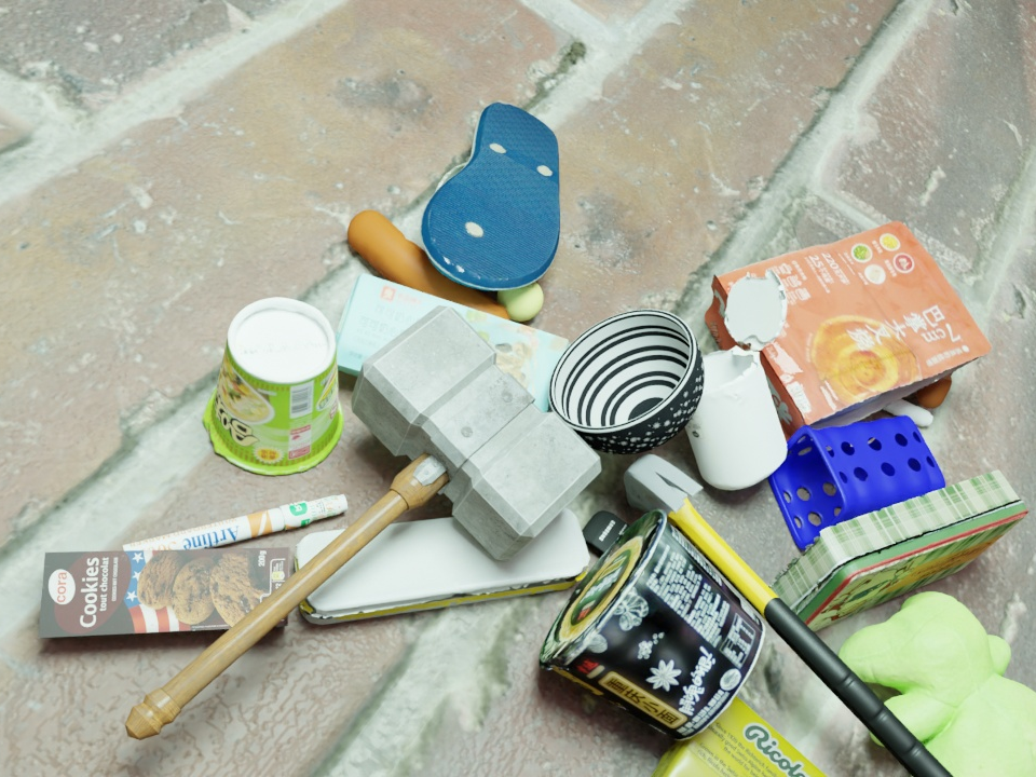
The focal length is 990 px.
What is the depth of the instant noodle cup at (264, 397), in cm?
70.7
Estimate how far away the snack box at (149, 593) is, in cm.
63.6
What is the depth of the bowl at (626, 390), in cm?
76.3
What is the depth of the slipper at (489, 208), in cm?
90.2
